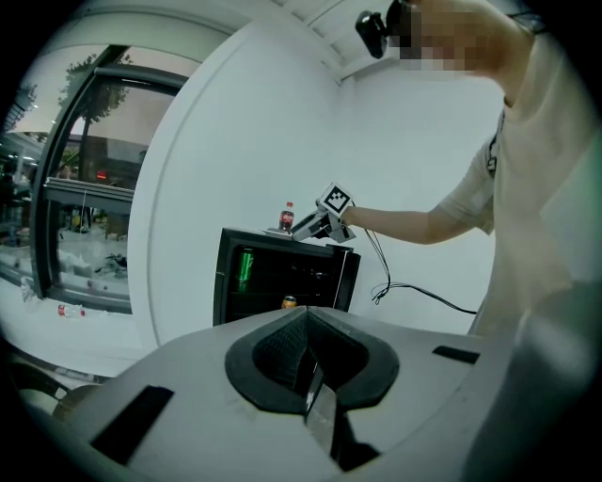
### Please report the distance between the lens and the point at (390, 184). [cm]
About 69.9cm.

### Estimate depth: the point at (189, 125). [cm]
About 43.2cm.

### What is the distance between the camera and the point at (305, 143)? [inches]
About 32.1in.

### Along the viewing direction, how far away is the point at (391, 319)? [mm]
About 598mm.

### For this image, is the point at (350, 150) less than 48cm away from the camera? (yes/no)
No.

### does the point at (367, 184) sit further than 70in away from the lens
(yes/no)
No.

